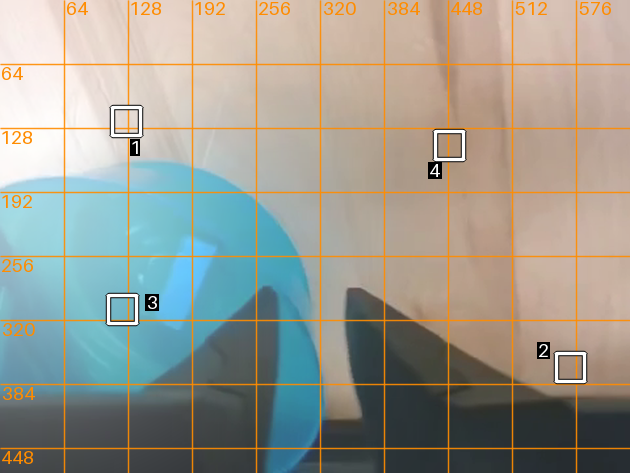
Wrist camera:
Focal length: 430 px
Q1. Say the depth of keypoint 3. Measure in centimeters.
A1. 15.9cm

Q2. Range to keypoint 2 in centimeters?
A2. 15.6cm

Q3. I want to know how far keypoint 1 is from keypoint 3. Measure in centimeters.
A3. 7.2cm

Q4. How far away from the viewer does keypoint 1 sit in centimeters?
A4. 13.4cm

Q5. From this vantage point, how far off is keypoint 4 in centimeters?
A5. 12.5cm

